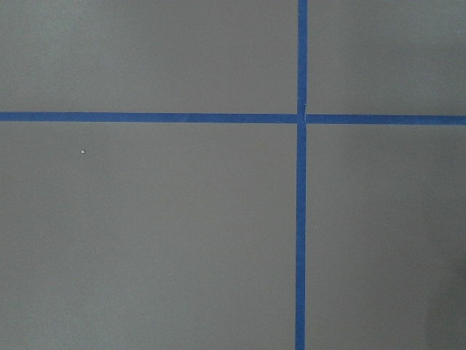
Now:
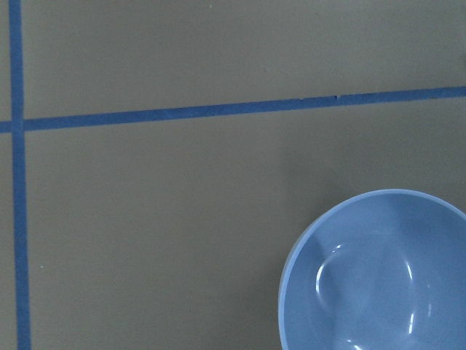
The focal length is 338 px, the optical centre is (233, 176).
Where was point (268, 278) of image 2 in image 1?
out of view
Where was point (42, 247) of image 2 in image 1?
[316, 213]
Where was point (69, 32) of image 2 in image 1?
[344, 44]
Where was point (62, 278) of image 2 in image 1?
[330, 237]
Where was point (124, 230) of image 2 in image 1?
[379, 207]
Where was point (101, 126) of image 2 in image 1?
[366, 123]
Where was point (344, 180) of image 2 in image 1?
out of view
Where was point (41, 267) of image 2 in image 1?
[315, 228]
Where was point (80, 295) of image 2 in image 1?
[343, 252]
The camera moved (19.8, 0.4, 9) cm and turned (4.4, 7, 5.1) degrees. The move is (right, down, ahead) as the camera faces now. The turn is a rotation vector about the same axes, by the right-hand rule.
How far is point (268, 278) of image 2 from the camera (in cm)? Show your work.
In image 1: out of view, so can't triangulate
Depth by eye ≈ 27.5 cm
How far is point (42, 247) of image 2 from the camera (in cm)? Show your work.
In image 1: (316, 213)
Lens distortion: small
Without the rotation = (316, 213) rotated by (-4.4, -7, -5.1) degrees = (278, 233)
Parallax in x = 278 - 42 = 236 px
Pixels from centre = 278 - 233 = 45 px
Depth = (focal length * move right - pixels from centre * move ahead) / parallax = (338 * 19.8 - 45 * 9) / 236 = (6692.4 - 405) / 236 = 6287.4 / 236 = 26.6 cm
